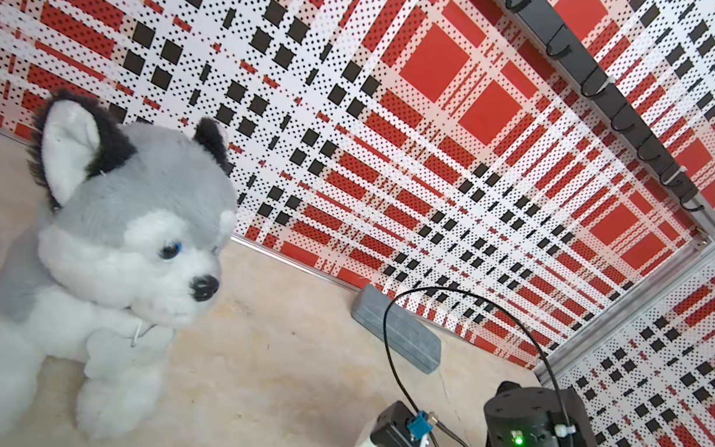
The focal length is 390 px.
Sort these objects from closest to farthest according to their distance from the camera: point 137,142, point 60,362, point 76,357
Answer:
point 137,142
point 76,357
point 60,362

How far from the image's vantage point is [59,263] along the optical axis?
0.215 meters

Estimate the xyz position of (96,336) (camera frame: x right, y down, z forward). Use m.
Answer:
(-0.170, 0.070, 0.254)

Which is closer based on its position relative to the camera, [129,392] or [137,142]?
[137,142]

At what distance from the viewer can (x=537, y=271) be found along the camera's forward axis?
2.561 ft

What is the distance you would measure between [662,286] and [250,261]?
32.62 inches

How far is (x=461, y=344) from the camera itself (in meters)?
0.764

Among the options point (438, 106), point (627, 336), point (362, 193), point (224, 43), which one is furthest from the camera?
point (627, 336)

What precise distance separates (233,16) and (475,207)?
0.448 metres

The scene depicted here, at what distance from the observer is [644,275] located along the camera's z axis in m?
0.827

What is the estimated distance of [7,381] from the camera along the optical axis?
9.93 inches

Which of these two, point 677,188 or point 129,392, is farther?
point 677,188

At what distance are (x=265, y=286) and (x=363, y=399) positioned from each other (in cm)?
19.4

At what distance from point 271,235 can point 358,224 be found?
146 mm

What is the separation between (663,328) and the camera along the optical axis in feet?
2.574

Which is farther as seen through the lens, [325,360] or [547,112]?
[547,112]

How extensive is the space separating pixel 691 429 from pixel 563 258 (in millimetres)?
364

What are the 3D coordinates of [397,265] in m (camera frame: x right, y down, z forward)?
(0.077, 0.077, 0.729)

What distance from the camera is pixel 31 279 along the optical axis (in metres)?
0.242

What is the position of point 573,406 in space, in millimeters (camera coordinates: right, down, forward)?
(157, 125, 272)

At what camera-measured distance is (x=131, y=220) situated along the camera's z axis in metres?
0.215

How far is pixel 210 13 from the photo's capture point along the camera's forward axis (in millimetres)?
466

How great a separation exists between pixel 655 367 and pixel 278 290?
30.51 inches
